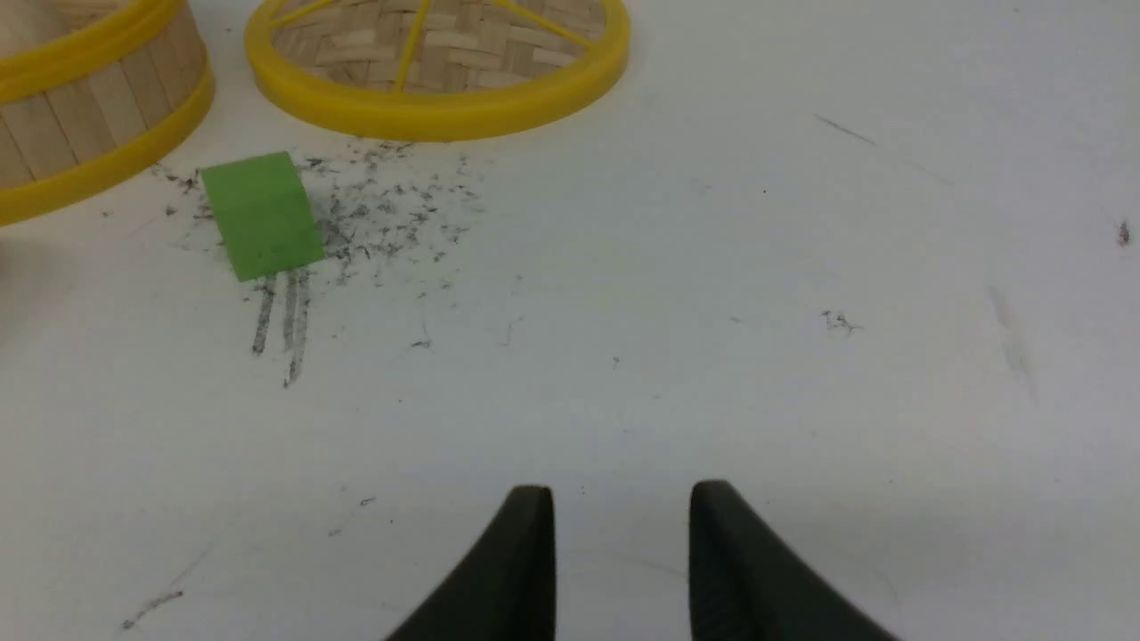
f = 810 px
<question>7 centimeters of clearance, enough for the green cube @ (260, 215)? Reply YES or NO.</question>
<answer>YES.</answer>
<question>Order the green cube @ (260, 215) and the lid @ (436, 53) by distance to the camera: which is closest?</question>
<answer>The green cube.</answer>
